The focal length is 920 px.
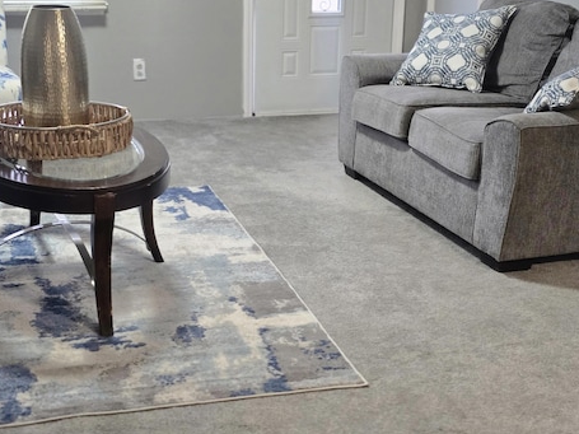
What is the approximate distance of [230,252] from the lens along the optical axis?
11.1ft

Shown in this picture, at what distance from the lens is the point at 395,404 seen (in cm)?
238

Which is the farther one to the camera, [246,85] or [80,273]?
[246,85]

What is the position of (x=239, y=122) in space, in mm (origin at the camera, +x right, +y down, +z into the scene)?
(-299, -568, 5554)

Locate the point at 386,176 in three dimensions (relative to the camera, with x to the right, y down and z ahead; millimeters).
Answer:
(428, -180, 4064)

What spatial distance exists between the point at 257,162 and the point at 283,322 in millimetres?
1984

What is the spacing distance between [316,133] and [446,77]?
54.8 inches

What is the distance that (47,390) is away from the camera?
240 centimetres

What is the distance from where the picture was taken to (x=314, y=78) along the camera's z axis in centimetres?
584

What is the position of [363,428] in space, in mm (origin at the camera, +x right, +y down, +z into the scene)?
(181, 516, 2261)

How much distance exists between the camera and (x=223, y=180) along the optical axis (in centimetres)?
436

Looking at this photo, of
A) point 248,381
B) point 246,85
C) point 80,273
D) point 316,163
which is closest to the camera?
point 248,381

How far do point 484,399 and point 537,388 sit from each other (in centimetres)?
17

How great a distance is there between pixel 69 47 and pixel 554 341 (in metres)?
1.70

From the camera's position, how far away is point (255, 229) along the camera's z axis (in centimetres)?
368

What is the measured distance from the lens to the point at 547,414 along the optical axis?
7.71 ft

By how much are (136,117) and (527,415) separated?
3.66 meters

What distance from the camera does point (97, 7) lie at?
5207 mm

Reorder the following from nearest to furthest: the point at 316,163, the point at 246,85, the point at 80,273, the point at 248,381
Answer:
1. the point at 248,381
2. the point at 80,273
3. the point at 316,163
4. the point at 246,85

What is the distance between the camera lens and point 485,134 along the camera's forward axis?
10.7 feet

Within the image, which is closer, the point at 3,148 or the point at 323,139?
the point at 3,148

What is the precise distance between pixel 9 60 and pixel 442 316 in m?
3.34
